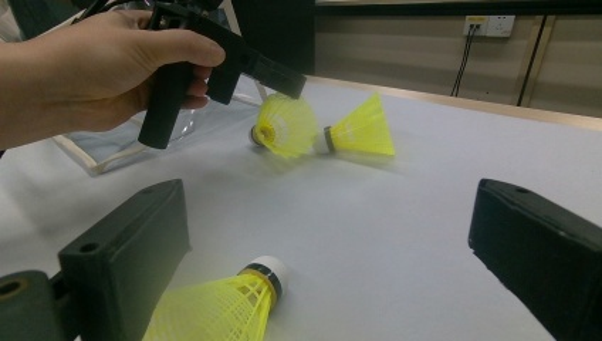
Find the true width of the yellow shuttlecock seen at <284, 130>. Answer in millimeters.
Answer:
around 59 millimeters
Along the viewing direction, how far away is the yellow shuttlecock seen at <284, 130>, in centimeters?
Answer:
around 30.1 centimeters
